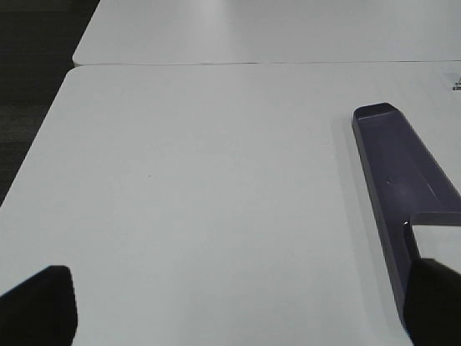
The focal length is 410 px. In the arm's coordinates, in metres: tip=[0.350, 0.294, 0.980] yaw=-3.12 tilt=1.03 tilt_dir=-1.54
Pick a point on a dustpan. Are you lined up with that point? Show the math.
Dustpan: at (403, 180)
Spot straight below the gripper: below the picture
Gap right in the picture ≈ 0.199 m
Gap up in the picture ≈ 0.255 m
Picture right, in the arm's axes = (cos(yaw), sin(yaw)) = (cos(-3.12), sin(-3.12)) = (-1.000, -0.022)
Picture up, in the arm's axes = (-sin(yaw), cos(yaw)) = (0.022, -1.000)
Move = gap right · picture right + gap up · picture up = 0.199 · (-1.000, -0.022) + 0.255 · (0.022, -1.000) = (-0.193, -0.259) m
Target = tip + move = (0.350, 0.294) + (-0.193, -0.259) = (0.157, 0.035) m
Length of the move = √((-0.193)² + (-0.259)²) = 0.323 m
Lined up (within 0.02 m)? 0.323 ≥ 0.02, so no
